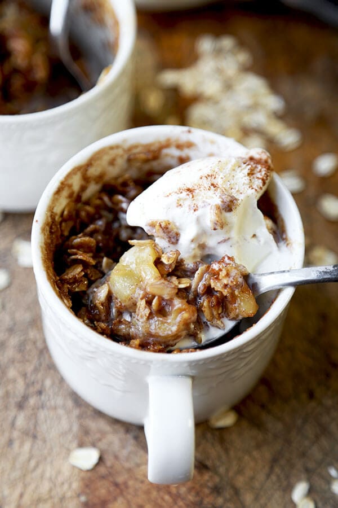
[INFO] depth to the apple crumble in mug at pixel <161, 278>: 31.1 cm
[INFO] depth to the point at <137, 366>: 29.4 cm
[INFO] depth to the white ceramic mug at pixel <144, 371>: 29.6 cm
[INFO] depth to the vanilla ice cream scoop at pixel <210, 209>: 31.3 cm
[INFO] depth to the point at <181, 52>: 45.1 cm
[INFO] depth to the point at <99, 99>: 35.3 cm
